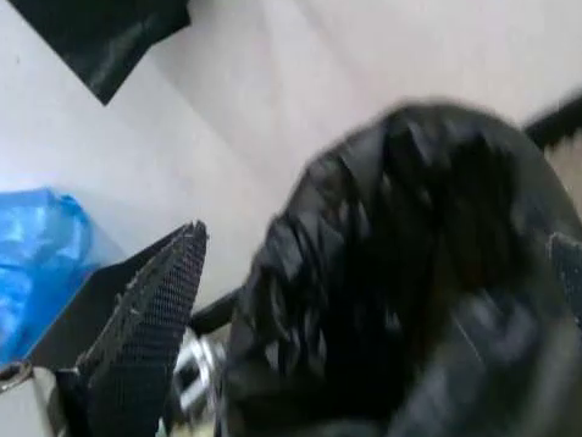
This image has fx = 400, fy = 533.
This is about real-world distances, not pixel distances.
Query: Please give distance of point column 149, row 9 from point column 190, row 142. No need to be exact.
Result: Taking depth into account, point column 149, row 9 and point column 190, row 142 are 7 inches apart.
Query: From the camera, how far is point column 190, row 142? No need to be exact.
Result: The distance between the camera and point column 190, row 142 comes out to 24 inches.
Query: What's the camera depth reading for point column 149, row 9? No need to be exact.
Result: The depth of point column 149, row 9 is 18 inches.
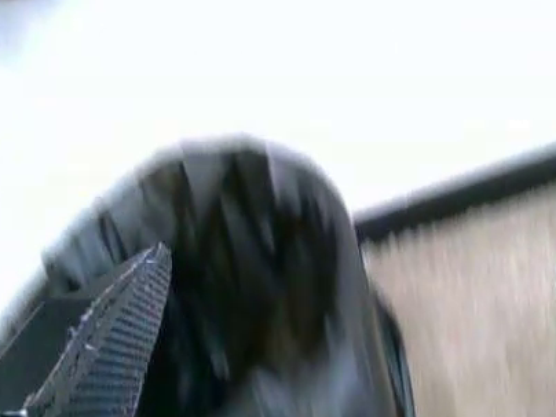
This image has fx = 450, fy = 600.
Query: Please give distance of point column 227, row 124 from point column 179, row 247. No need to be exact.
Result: Taking depth into account, point column 227, row 124 and point column 179, row 247 are 9 inches apart.
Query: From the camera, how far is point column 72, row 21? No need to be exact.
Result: The distance between the camera and point column 72, row 21 comes out to 20 inches.
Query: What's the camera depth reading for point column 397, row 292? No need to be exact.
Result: The depth of point column 397, row 292 is 23 inches.
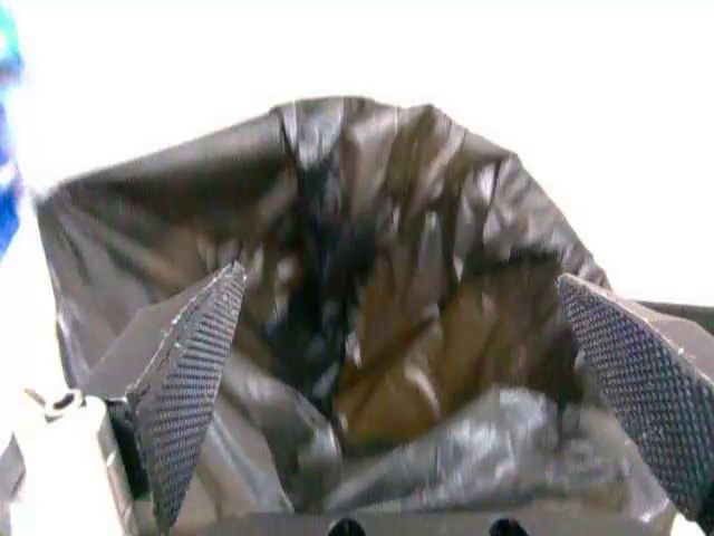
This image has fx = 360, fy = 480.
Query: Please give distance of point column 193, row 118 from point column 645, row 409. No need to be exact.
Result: Taking depth into account, point column 193, row 118 and point column 645, row 409 are 22 inches apart.
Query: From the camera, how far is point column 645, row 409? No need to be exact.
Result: The distance between the camera and point column 645, row 409 comes out to 3 inches.
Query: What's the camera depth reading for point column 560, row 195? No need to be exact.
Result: The depth of point column 560, row 195 is 19 inches.
